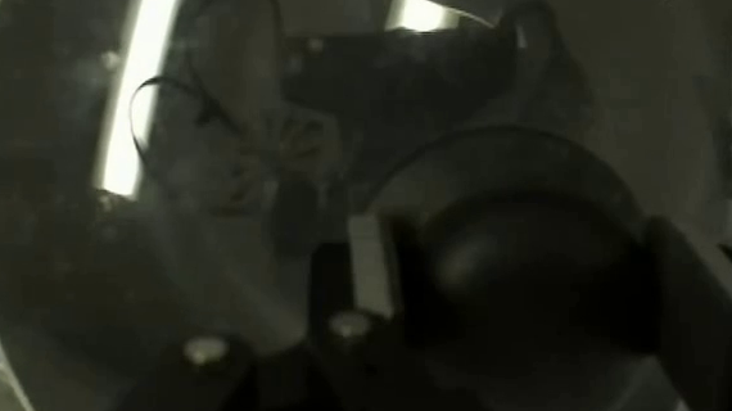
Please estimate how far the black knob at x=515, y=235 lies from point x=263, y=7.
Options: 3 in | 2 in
3 in
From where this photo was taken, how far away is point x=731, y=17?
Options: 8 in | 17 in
8 in
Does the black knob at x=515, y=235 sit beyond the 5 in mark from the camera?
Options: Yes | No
Yes
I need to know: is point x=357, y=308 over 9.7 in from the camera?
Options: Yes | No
No
